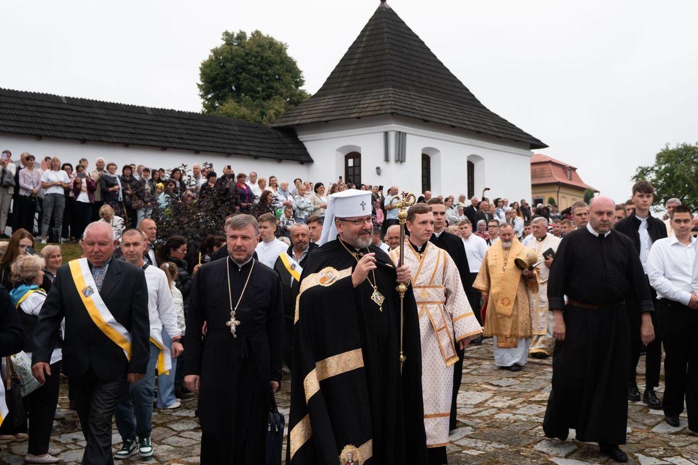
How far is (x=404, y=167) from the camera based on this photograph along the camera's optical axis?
95.0ft

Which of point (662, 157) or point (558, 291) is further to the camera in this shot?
point (662, 157)

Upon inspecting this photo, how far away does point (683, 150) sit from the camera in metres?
68.6

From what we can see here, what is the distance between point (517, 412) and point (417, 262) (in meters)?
2.37

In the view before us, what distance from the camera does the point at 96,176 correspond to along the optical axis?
16.7m

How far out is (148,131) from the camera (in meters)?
24.7

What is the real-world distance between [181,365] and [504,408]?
3802 millimetres

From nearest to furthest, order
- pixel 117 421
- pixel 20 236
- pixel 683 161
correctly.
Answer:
pixel 117 421 < pixel 20 236 < pixel 683 161

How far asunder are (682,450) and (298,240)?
456 centimetres

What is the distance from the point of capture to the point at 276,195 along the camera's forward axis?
18.6 metres

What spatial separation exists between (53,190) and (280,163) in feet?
43.7

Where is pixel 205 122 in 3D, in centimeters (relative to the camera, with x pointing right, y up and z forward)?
(-525, 402, 2725)

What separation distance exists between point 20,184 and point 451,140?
758 inches

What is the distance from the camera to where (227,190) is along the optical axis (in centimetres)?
1581

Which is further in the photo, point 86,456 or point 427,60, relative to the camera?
point 427,60

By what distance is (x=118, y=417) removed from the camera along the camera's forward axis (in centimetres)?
627

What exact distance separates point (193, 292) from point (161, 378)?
10.3ft

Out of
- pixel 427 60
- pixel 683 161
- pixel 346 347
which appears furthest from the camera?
pixel 683 161

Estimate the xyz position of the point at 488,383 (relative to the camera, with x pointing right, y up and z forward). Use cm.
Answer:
(176, -191, 946)

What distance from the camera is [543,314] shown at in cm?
1155

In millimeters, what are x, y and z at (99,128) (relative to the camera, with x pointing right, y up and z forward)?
(-7812, 3272, 23406)

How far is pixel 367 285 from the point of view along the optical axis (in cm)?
482

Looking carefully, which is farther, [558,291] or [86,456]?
[558,291]
